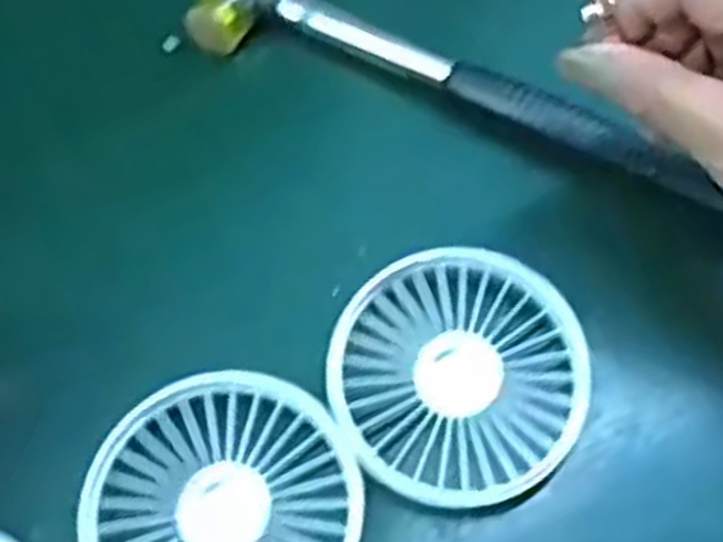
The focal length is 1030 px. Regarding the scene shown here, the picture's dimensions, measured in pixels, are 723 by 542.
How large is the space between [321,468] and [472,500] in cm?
5.2

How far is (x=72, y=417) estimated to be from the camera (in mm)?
469

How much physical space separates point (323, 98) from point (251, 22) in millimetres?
44

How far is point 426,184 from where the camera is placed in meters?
0.438

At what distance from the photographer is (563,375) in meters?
0.360

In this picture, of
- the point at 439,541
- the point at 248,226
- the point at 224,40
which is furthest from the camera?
the point at 248,226

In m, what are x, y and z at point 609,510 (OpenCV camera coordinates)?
(0.084, 0.081, 0.347)

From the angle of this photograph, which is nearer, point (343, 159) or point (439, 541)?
point (439, 541)

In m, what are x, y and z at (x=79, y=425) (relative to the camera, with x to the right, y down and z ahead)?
(-0.126, 0.069, 0.471)

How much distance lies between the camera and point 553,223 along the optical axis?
411mm

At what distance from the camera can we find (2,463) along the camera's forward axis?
1.515 ft

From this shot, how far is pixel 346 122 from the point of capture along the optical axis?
441mm

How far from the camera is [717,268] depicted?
0.390 metres

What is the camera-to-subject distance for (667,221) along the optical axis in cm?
39.6

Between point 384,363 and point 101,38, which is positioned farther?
point 101,38

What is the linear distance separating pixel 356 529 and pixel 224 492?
4.5 cm

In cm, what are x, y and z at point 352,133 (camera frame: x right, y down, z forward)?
(-0.4, -6.0, 44.3)

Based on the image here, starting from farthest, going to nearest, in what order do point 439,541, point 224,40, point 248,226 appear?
1. point 248,226
2. point 224,40
3. point 439,541

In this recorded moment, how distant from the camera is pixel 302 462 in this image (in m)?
0.354

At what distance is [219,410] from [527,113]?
16.3cm

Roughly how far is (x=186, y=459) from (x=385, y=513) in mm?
71

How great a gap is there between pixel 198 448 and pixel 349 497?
0.055m
